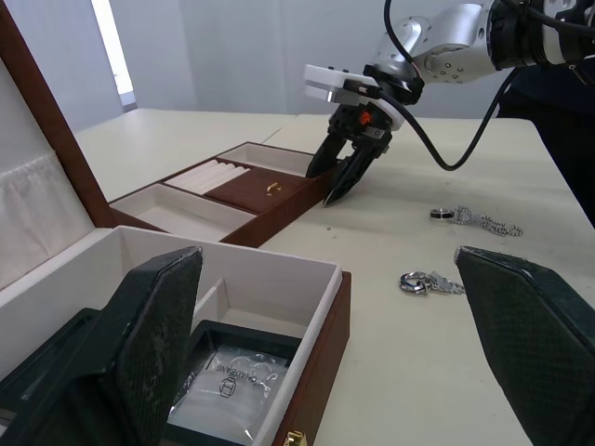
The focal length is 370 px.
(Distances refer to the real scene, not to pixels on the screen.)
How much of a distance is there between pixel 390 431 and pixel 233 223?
21.6 cm

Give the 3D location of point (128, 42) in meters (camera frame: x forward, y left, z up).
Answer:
(0.935, 0.435, 0.462)

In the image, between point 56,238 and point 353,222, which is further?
point 353,222

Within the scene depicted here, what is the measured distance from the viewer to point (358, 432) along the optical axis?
0.177 metres

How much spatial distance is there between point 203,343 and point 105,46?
42.28 inches

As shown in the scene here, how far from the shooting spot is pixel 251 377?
0.195 metres

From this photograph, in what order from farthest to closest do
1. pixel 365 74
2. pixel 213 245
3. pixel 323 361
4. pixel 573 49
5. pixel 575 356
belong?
pixel 365 74 > pixel 573 49 > pixel 213 245 > pixel 323 361 > pixel 575 356

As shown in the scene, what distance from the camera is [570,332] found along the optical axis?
6.0 centimetres

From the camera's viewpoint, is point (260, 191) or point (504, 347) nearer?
point (504, 347)

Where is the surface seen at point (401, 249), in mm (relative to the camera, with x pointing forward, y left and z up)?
(307, -87, -23)

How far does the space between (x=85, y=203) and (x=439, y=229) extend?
0.947 ft

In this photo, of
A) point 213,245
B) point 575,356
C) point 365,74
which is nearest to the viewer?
point 575,356

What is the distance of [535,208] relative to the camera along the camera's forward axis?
1.153 feet

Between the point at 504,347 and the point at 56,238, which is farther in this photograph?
the point at 56,238

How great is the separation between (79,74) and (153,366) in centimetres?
110.1

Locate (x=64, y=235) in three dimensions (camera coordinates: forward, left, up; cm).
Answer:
(24.4, 15.7, -0.9)

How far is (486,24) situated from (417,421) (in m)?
0.308

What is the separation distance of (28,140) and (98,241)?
0.246 feet

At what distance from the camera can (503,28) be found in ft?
0.966

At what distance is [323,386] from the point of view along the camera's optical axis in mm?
177

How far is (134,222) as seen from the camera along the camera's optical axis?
1.055 feet

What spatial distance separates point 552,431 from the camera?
0.065 meters

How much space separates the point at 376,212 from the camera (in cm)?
36.2
